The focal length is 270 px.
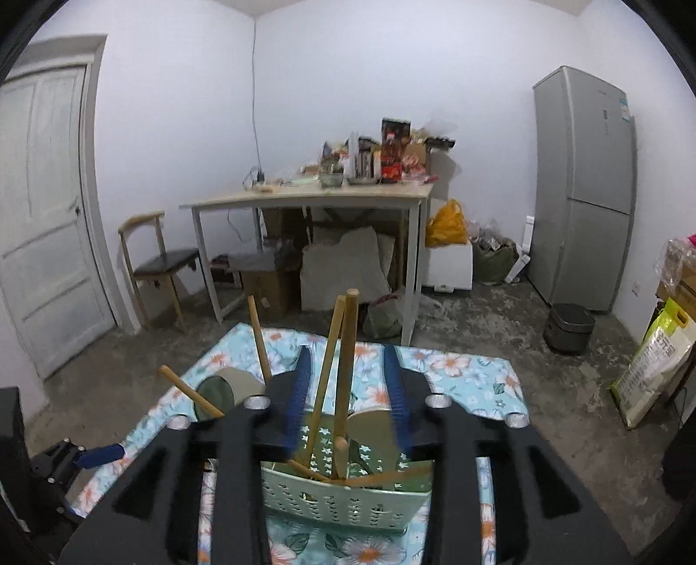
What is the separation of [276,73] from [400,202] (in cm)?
220.8

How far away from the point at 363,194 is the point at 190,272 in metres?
1.578

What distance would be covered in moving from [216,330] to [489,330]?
1546mm

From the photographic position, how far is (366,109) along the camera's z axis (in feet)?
6.043

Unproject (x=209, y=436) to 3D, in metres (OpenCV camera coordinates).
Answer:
(-0.042, 0.046, 0.066)

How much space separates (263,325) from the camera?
1464 mm

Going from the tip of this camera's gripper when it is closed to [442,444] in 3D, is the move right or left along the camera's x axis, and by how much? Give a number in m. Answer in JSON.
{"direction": "right", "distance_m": 0.026}

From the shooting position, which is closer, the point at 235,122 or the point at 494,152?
the point at 494,152

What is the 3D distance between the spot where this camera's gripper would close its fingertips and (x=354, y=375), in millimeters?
291

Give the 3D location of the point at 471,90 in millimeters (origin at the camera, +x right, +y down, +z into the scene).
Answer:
(991, -1540, 1488)

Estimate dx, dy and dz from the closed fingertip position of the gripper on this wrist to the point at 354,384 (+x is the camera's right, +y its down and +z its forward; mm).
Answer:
(13, 110, 255)

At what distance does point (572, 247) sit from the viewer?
47.67 inches

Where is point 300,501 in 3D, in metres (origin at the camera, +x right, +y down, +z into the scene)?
(-0.038, 0.187, 0.177)

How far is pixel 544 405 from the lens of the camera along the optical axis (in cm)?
79.7

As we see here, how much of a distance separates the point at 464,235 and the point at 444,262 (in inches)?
11.63

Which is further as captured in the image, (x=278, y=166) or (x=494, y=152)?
(x=278, y=166)

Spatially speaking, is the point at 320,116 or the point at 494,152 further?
the point at 320,116

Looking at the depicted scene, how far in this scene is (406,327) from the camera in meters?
1.105

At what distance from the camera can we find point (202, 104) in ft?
5.097

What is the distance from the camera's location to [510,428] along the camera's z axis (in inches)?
2.39

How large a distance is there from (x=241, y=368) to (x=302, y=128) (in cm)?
228.7

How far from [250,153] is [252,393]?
2.613 m

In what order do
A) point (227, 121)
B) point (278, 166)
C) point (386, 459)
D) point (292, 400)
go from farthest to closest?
1. point (278, 166)
2. point (227, 121)
3. point (386, 459)
4. point (292, 400)

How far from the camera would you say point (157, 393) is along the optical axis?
92.9 cm

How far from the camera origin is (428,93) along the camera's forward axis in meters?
1.625

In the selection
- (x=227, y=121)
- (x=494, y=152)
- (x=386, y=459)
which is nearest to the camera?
(x=386, y=459)

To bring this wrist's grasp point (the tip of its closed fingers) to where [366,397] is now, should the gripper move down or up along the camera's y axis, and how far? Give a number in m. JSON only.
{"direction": "down", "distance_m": 0.122}
